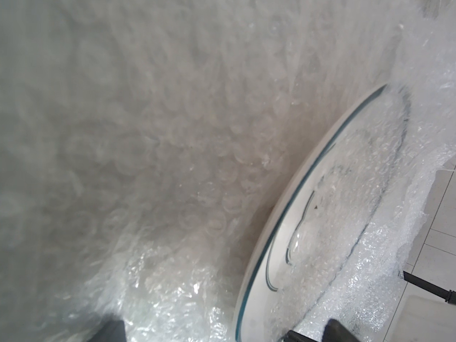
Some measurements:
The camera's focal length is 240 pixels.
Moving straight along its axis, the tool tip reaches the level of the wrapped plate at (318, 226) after 7.6 centimetres.
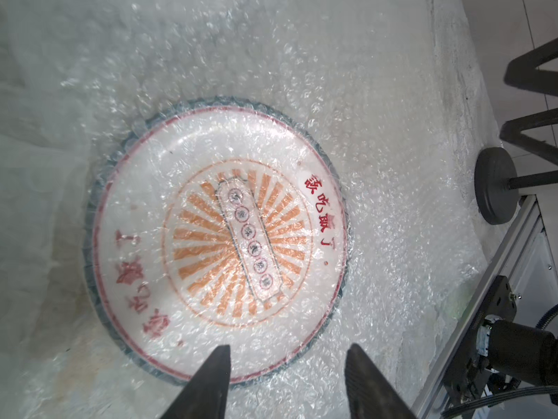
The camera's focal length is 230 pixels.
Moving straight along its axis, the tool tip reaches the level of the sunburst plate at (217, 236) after 7.0 centimetres.
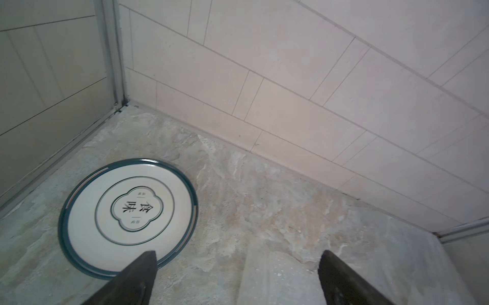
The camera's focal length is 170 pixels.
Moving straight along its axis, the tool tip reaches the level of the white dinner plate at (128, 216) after 14.3 centimetres.
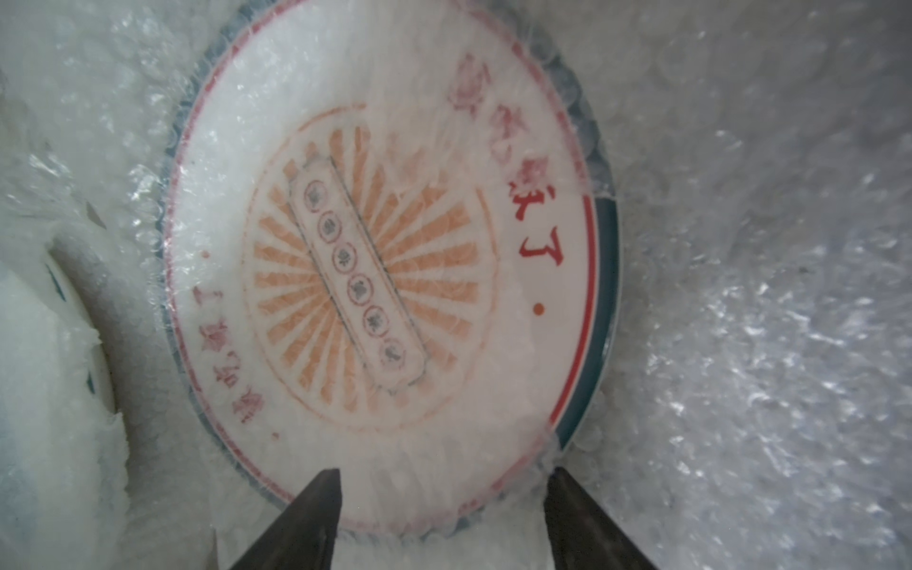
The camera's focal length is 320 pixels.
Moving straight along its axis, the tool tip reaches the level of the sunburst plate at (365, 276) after 4.4 centimetres.
